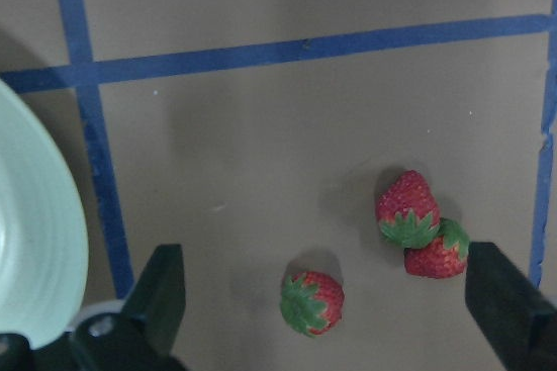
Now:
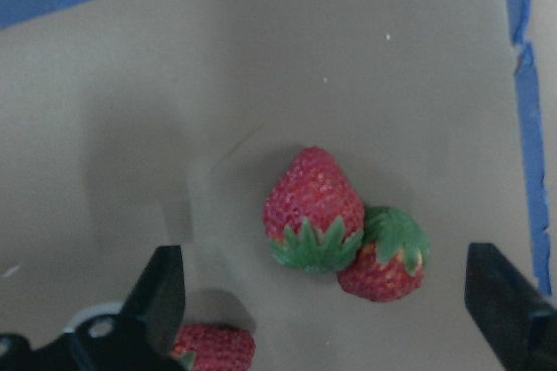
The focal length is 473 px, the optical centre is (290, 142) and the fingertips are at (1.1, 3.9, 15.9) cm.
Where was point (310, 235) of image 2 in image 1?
[412, 219]
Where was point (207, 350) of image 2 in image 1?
[325, 284]
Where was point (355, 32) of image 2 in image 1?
[452, 107]
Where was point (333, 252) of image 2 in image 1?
[422, 233]
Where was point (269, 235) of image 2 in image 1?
[383, 216]
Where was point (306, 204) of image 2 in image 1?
[411, 201]
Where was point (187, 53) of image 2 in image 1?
[359, 99]
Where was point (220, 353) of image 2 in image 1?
[333, 288]
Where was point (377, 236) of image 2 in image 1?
[444, 233]
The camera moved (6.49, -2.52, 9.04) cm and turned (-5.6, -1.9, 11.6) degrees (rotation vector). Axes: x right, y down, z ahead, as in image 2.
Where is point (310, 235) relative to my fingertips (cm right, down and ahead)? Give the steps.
Match in image 1: (412, 219)
Lens distortion: small
Without the rotation = (412, 219) rotated by (5.6, 1.9, -11.6) degrees = (436, 145)
Disparity in x = 436 - 310 = 126 px
Pixels from centre = 436 - 290 = 146 px
Depth = (focal length * move right - pixels from centre * move ahead) / disparity = (473 * 6.49 - 146 * 9.04) / 126 = (3069.77 - 1319.84) / 126 = 1749.93 / 126 = 13.9 cm
Right of the camera = (x - centre x) * depth / focal length = (310 - 290) * 13.9 / 473 = 0.6 cm
Down from the camera = (y - centre y) * depth / focal length = (235 - 142) * 13.9 / 473 = 2.7 cm
From the fingertips = (right, down, depth) - fingertips = (0.6, 2.7, 13.9) - (1.1, 3.9, 15.9) = (-0.5, -1.2, -2.0) cm
Would closing now pinch that exact spot? maybe
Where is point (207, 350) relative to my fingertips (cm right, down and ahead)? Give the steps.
Match in image 1: (325, 284)
Lens distortion: small
Without the rotation = (325, 284) rotated by (5.6, 1.9, -11.6) degrees = (362, 224)
Disparity in x = 362 - 207 = 155 px
Pixels from centre = 362 - 290 = 72 px
Depth = (focal length * move right - pixels from centre * move ahead) / disparity = (473 * 6.49 - 72 * 9.04) / 155 = (3069.77 - 650.88) / 155 = 2418.89 / 155 = 15.6 cm
Right of the camera = (x - centre x) * depth / focal length = (207 - 290) * 15.6 / 473 = -2.7 cm
Down from the camera = (y - centre y) * depth / focal length = (350 - 142) * 15.6 / 473 = 6.9 cm
From the fingertips = (right, down, depth) - fingertips = (-2.7, 6.9, 15.6) - (1.1, 3.9, 15.9) = (-3.8, 3.0, -0.3) cm
Would closing now pinch that exact spot? no
